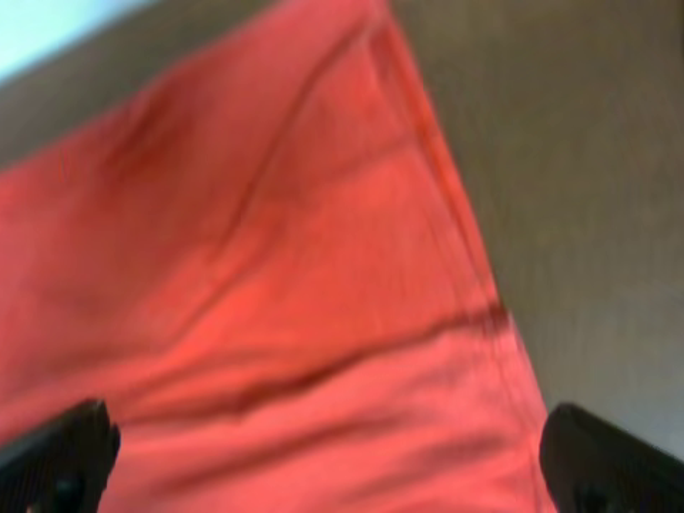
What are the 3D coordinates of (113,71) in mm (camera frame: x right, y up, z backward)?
(-196, 158, -387)

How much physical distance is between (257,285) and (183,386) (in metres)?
0.084

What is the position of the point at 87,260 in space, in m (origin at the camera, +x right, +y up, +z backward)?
(-0.210, -0.003, -0.374)

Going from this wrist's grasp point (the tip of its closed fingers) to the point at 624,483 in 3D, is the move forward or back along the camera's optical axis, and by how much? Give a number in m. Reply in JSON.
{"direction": "back", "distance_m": 0.023}

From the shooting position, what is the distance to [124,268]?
361 millimetres

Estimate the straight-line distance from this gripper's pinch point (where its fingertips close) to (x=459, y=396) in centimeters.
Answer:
19.4

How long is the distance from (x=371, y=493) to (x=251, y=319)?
0.130m

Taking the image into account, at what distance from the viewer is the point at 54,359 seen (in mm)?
367

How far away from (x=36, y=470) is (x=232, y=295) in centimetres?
25.6

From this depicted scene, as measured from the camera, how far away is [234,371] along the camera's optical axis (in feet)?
0.984

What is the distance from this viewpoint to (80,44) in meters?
0.403

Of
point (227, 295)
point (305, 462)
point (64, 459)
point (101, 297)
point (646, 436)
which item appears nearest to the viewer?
point (64, 459)

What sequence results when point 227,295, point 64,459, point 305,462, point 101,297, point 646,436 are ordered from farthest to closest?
point 101,297
point 227,295
point 305,462
point 646,436
point 64,459

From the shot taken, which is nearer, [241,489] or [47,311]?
[241,489]

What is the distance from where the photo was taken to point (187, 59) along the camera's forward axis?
1.192 ft

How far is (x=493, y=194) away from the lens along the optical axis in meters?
0.282

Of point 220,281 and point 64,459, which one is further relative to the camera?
point 220,281

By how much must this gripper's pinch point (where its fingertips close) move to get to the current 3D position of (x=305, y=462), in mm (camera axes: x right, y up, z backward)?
(-19, -92, -189)

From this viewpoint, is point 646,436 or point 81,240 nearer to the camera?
point 646,436

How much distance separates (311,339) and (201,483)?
0.416ft

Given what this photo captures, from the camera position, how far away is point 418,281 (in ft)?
0.933

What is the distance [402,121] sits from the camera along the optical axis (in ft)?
0.993

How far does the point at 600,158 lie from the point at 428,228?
4.09 inches

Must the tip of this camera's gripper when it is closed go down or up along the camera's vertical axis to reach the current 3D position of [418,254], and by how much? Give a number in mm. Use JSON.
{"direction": "up", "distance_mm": 36}

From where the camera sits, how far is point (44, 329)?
37.7 centimetres

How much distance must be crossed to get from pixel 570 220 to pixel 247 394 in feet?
0.732

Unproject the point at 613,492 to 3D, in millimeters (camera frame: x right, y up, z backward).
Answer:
(44, -38, -75)
